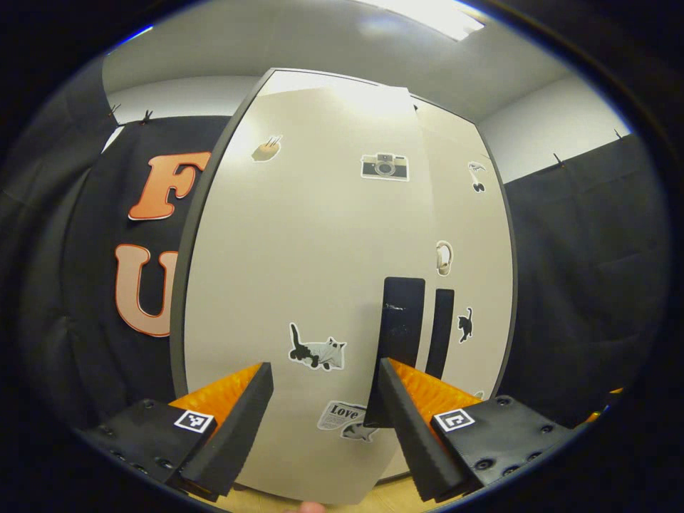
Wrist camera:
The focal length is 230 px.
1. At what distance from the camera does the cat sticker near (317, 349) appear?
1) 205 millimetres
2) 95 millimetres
1)
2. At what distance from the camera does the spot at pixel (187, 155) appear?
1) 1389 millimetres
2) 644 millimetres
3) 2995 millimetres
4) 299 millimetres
2)
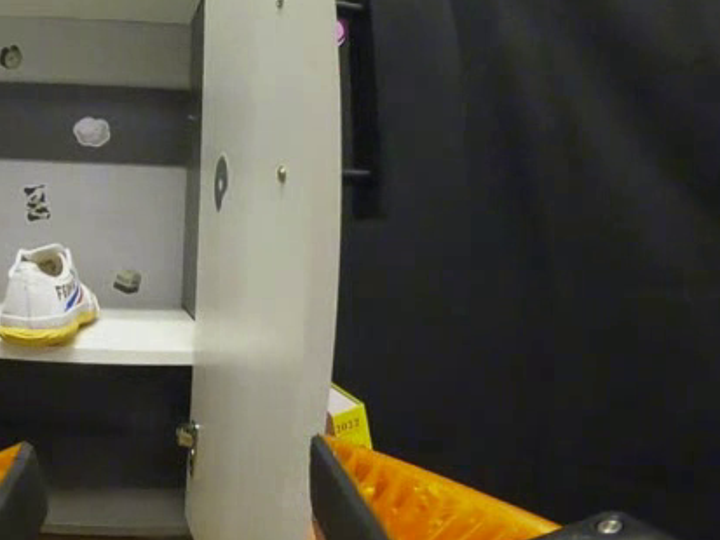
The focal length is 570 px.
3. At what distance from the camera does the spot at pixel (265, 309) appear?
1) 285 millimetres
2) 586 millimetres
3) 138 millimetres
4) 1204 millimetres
1)
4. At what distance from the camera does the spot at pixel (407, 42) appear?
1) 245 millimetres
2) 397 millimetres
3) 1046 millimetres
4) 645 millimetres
3)
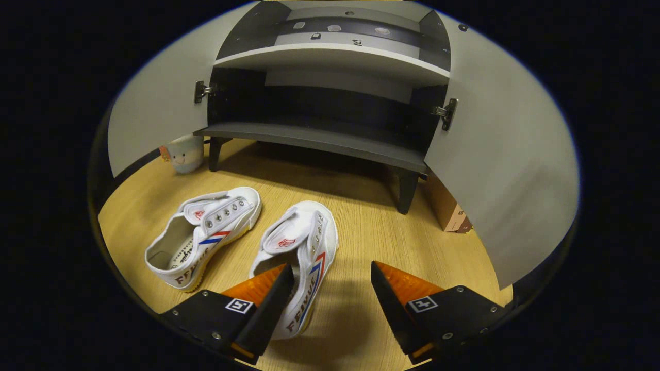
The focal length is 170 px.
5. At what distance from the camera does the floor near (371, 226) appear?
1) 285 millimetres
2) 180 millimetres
1)
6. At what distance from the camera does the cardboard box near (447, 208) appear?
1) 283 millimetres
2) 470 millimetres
1)
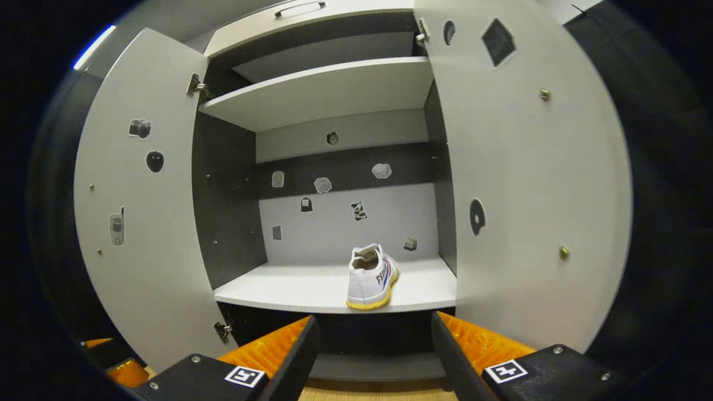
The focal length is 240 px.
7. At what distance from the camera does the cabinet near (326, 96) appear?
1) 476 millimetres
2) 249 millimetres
1)
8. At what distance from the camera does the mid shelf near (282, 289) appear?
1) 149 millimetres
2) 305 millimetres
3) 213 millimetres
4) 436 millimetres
4)
